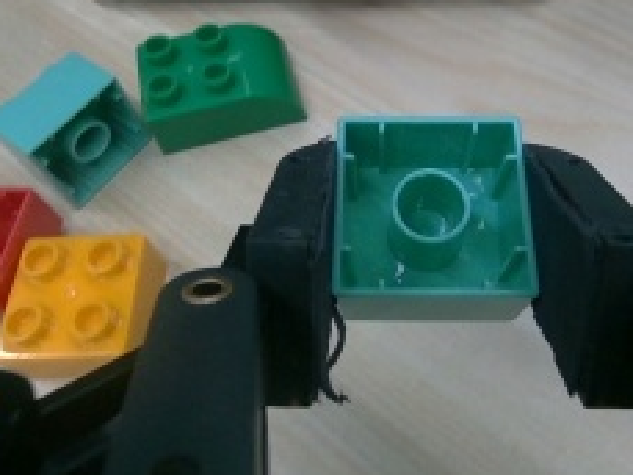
Depth comparison of the yellow-orange brick at pixel (87, 283) and the teal-green brick at pixel (216, 86): the farther is the teal-green brick.
The width of the teal-green brick at pixel (216, 86) is 4.7 cm.
